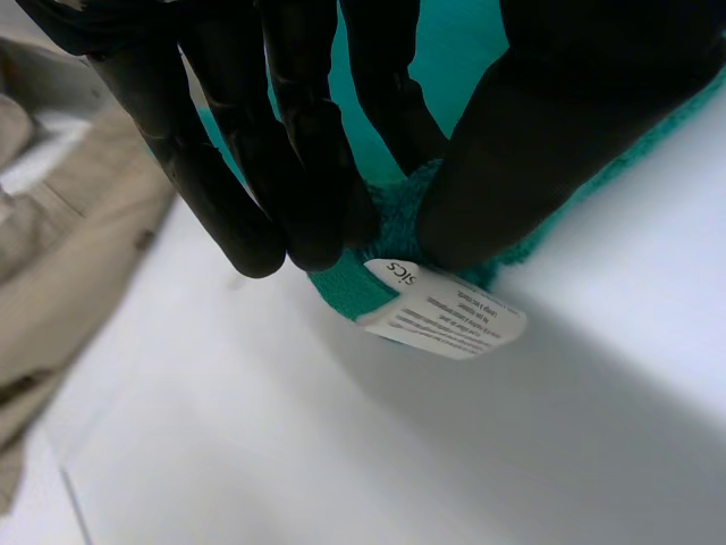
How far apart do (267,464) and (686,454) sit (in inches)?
7.90

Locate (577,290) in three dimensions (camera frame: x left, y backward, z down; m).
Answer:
(-0.106, -0.219, 0.007)

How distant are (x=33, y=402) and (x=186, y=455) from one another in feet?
0.416

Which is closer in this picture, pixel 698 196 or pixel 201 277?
pixel 698 196

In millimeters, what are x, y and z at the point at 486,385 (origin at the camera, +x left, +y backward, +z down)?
(-60, -221, 54)

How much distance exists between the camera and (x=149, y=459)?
27.1 centimetres

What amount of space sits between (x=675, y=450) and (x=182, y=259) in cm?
29.8

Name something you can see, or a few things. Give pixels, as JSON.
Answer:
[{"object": "white label", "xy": [449, 312]}]

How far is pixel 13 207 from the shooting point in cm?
31.8

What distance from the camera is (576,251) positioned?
0.224 m

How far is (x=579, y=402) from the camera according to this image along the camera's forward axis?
0.204 m

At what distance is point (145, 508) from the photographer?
261 millimetres

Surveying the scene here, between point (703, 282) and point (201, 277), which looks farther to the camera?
point (201, 277)

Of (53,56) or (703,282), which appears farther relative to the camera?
(53,56)

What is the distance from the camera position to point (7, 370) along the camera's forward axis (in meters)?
0.293

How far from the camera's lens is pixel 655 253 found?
0.213 meters

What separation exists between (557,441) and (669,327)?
0.072 metres

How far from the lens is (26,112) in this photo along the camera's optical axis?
37.1cm
